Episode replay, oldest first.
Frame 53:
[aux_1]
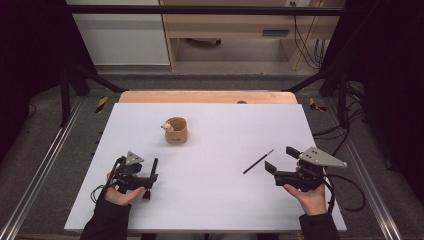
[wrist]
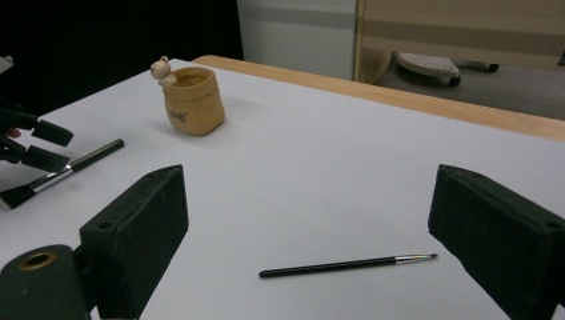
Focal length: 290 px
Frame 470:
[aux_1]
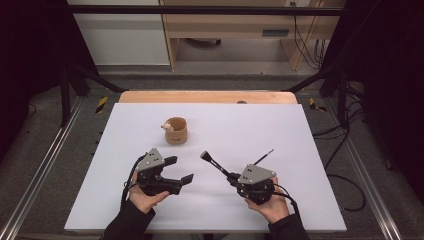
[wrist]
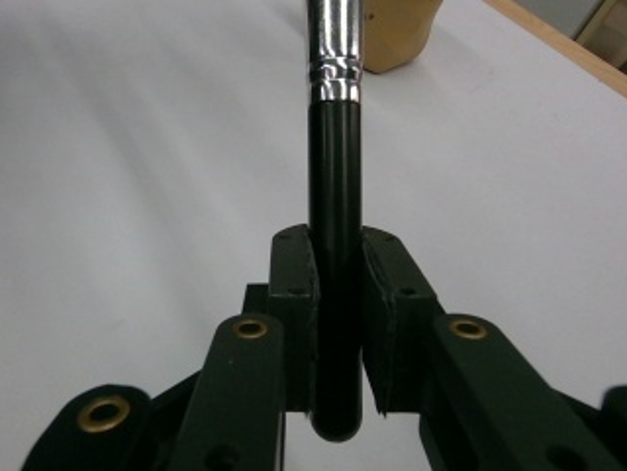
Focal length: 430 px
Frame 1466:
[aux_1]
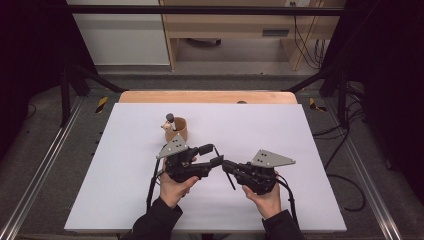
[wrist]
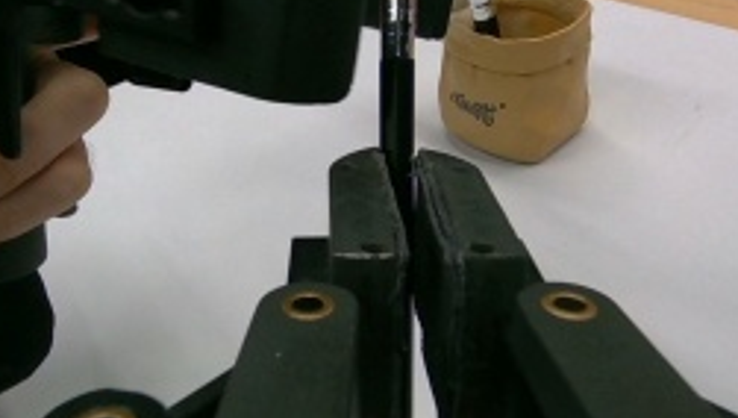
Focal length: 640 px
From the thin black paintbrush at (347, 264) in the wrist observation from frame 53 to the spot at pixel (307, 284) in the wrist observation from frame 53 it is 37 millimeters.
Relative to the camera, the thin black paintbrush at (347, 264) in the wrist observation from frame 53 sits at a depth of 241 millimeters.
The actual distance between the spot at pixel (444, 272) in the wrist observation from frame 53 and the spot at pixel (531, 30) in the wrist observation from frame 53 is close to 1313 millimeters.
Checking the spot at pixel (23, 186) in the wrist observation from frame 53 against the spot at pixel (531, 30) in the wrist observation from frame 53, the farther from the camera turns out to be the spot at pixel (531, 30) in the wrist observation from frame 53.
